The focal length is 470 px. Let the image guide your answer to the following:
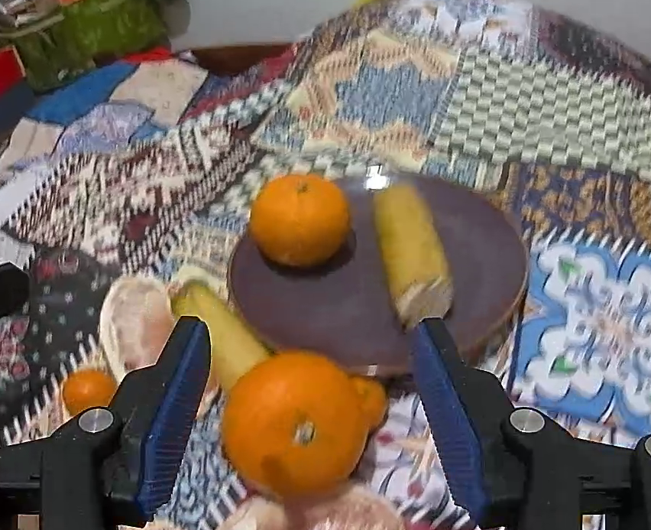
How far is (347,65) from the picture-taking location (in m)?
0.510

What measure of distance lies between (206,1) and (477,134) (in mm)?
1478

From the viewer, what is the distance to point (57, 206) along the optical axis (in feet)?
1.297

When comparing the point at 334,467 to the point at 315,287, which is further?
the point at 315,287

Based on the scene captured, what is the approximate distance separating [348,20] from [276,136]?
314mm

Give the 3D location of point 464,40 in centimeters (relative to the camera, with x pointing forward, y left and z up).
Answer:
(52.8, -17.9, 27.7)

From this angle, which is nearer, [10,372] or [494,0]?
[10,372]

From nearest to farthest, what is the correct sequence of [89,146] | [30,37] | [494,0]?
[494,0]
[89,146]
[30,37]

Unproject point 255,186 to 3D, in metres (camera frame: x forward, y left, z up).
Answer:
(0.391, 0.059, 0.066)

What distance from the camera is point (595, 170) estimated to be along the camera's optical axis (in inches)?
14.74

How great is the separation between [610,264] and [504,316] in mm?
102

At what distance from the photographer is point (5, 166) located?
852 millimetres

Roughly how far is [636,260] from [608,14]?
4.207 feet

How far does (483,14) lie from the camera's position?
0.551 m

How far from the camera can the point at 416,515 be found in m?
0.197

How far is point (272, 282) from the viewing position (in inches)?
12.27

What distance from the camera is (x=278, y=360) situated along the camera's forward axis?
198 millimetres

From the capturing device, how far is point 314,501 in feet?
0.638

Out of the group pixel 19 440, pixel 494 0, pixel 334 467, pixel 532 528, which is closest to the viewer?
pixel 532 528

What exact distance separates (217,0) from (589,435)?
5.714ft

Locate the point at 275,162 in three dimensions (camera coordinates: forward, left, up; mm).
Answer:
(427, 46, 94)

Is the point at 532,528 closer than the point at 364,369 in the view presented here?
Yes

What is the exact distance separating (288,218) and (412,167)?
0.550ft
